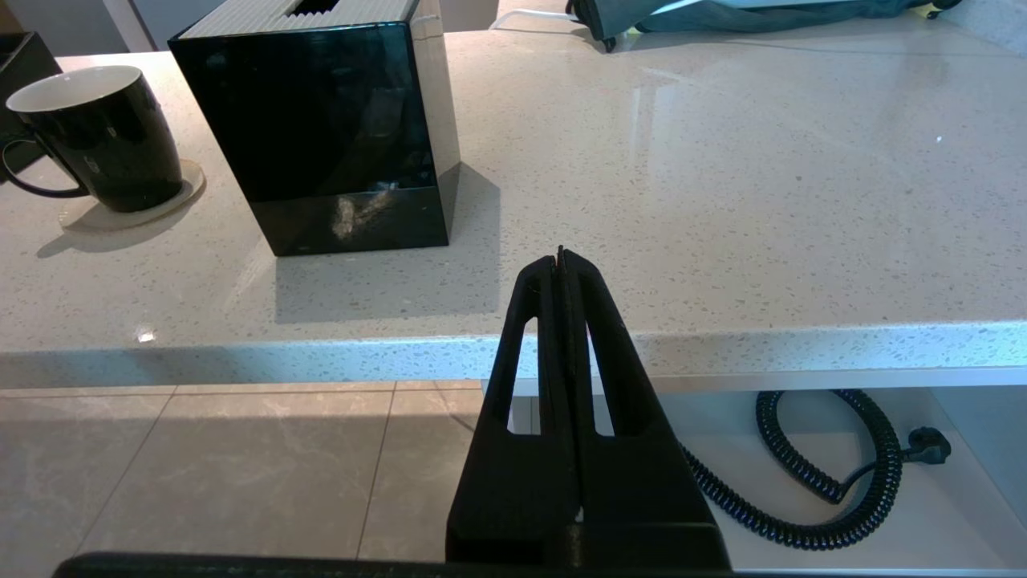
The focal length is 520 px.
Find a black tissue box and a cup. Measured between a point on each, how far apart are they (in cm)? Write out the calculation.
Black tissue box: pixel (322, 91), depth: about 29.2 cm
Cup: pixel (87, 111), depth: about 37.0 cm
Difference in the image plane: about 20.2 cm
Depth difference = 37.0 - 29.2 = 7.8 cm
Total distance = sqrt(difference in the image plane^2 + depth difference^2) = sqrt(20.2^2 + 7.8^2) = 21.7 cm
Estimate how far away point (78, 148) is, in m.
0.382
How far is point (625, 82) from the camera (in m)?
0.554
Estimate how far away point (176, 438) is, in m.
1.304
